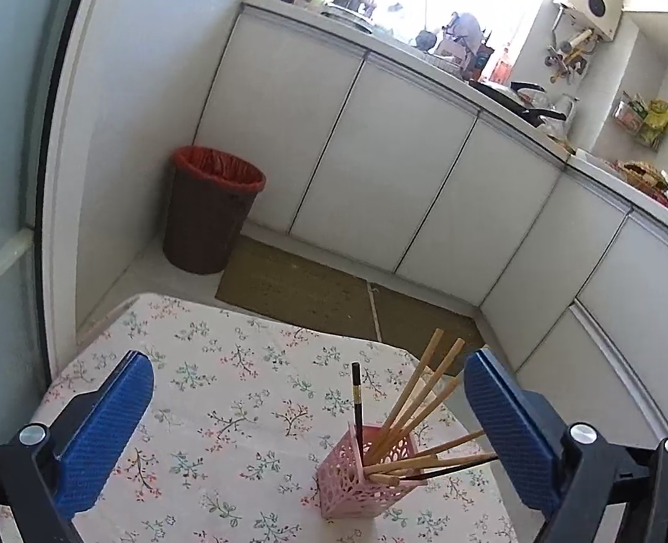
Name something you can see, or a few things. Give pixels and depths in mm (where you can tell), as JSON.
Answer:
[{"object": "red liner", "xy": [220, 168]}, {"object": "floral cloth", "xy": [212, 463], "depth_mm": 368}, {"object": "pink perforated holder", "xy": [365, 475], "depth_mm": 332}]

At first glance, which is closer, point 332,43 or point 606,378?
point 606,378

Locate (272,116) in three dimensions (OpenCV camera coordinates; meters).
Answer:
(-0.185, -0.472, 1.086)

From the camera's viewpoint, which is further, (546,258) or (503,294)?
(503,294)

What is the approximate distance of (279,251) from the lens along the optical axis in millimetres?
1348

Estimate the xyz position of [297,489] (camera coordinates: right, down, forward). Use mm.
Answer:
(-39, 250, 385)

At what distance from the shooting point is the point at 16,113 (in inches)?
7.37

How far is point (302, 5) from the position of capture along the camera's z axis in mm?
1311

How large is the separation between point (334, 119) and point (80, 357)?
0.96 m

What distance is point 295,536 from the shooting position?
1.096 ft

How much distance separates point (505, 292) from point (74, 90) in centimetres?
142.4

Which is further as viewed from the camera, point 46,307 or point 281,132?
point 281,132

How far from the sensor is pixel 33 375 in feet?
1.08

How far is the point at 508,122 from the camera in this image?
1.08m

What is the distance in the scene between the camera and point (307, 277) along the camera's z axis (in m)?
1.29

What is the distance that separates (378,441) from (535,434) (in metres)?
0.34

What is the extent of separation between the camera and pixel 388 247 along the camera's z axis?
52.56 inches

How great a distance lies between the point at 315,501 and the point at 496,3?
6.751 feet
